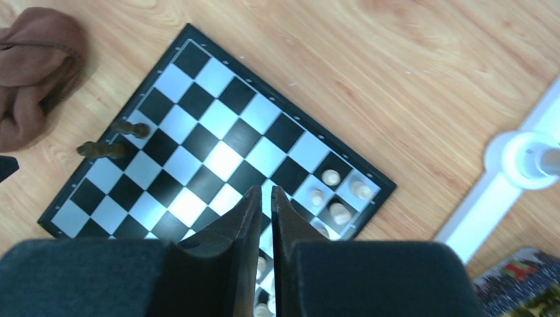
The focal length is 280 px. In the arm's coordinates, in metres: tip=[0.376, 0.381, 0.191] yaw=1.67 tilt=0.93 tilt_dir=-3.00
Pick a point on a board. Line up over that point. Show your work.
Board: at (234, 140)
Spot straight below the gripper: (280, 183)
Error right in the picture ≈ -0.048 m
Error up in the picture ≈ 0.046 m
Picture right, in the arm's axes = (cos(yaw), sin(yaw)) = (cos(1.67), sin(1.67)) = (-0.099, 0.995)
Picture up, in the arm's axes = (-sin(yaw), cos(yaw)) = (-0.995, -0.099)
Move = error right × picture right + error up × picture up = -0.048 × (-0.099, 0.995) + 0.046 × (-0.995, -0.099) = (-0.041, -0.052) m
Goal = tip + move = (0.376, 0.381) + (-0.041, -0.052) = (0.335, 0.329) m
Length of the move = √((-0.041)² + (-0.052)²) = 0.066 m
Lined up before the move (within 0.02 m)? 0.066 ≥ 0.02, so no
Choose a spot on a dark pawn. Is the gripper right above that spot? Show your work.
Dark pawn: at (139, 129)
Spot straight below the gripper: (280, 183)
Error right in the picture ≈ -0.143 m
Error up in the picture ≈ 0.055 m
Picture right, in the arm's axes = (cos(yaw), sin(yaw)) = (cos(1.67), sin(1.67)) = (-0.099, 0.995)
Picture up, in the arm's axes = (-sin(yaw), cos(yaw)) = (-0.995, -0.099)
Move = error right × picture right + error up × picture up = -0.143 × (-0.099, 0.995) + 0.055 × (-0.995, -0.099) = (-0.041, -0.148) m
Goal = tip + move = (0.376, 0.381) + (-0.041, -0.148) = (0.335, 0.233) m
Length of the move = √((-0.041)² + (-0.148)²) = 0.154 m
Lined up (within 0.02 m)? 0.154 ≥ 0.02, so no
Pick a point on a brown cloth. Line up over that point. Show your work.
Brown cloth: at (43, 45)
Spot straight below the gripper: (280, 183)
Error right in the picture ≈ -0.241 m
Error up in the picture ≈ 0.141 m
Picture right, in the arm's axes = (cos(yaw), sin(yaw)) = (cos(1.67), sin(1.67)) = (-0.099, 0.995)
Picture up, in the arm's axes = (-sin(yaw), cos(yaw)) = (-0.995, -0.099)
Move = error right × picture right + error up × picture up = -0.241 × (-0.099, 0.995) + 0.141 × (-0.995, -0.099) = (-0.116, -0.254) m
Goal = tip + move = (0.376, 0.381) + (-0.116, -0.254) = (0.260, 0.127) m
Length of the move = √((-0.116)² + (-0.254)²) = 0.279 m
Lined up before the move (within 0.02 m)? 0.279 ≥ 0.02, so no
